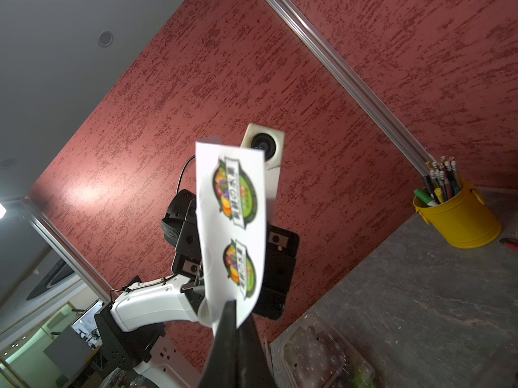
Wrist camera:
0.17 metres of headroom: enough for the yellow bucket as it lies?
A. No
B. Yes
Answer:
B
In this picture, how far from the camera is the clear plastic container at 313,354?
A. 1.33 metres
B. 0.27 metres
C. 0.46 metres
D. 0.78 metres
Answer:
C
